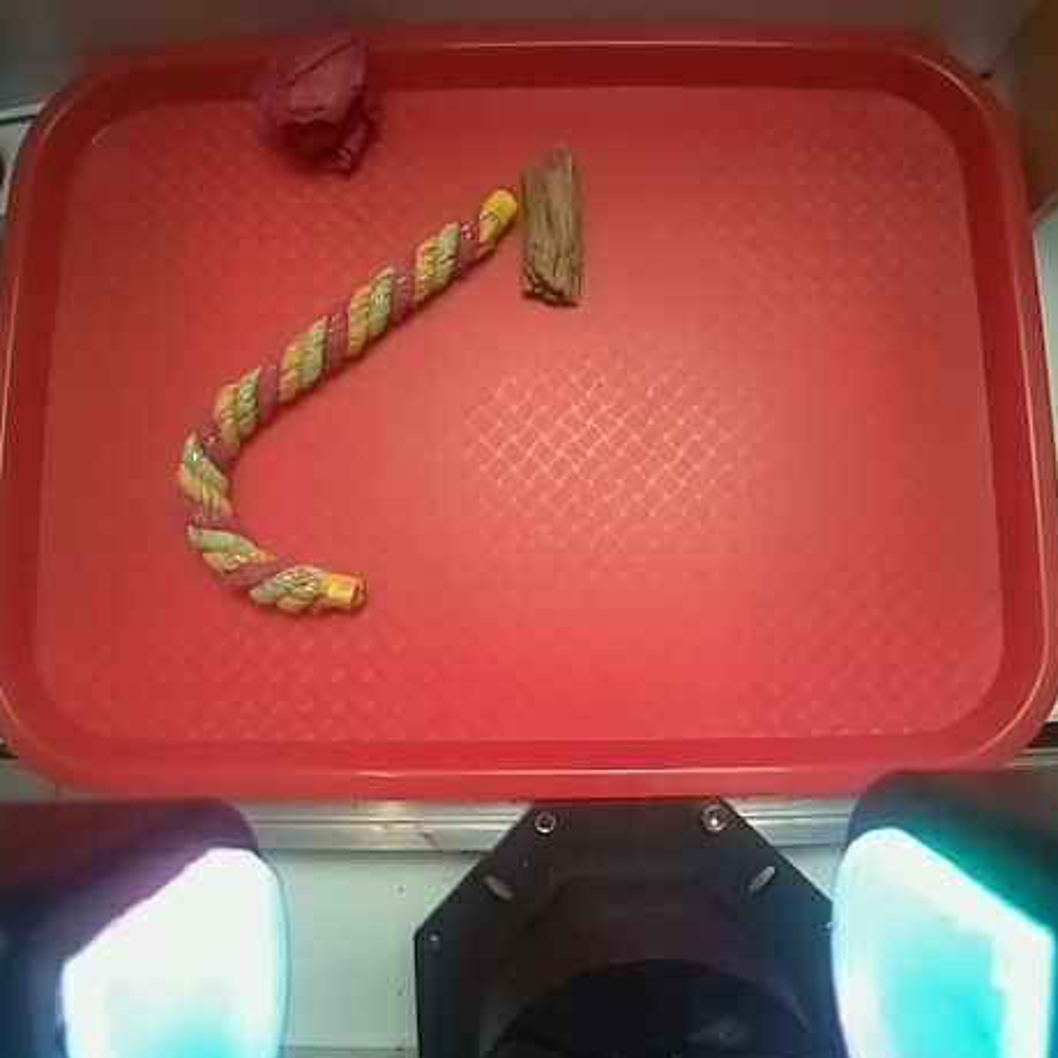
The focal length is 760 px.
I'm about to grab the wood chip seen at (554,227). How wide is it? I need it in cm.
2.2 cm.
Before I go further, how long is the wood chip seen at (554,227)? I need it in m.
0.062 m.
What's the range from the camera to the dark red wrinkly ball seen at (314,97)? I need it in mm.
277 mm.
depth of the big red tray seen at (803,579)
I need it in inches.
11.3 in.
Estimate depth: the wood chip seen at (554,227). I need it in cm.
28.7 cm.
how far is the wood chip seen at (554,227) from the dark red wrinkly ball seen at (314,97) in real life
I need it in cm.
10.2 cm.
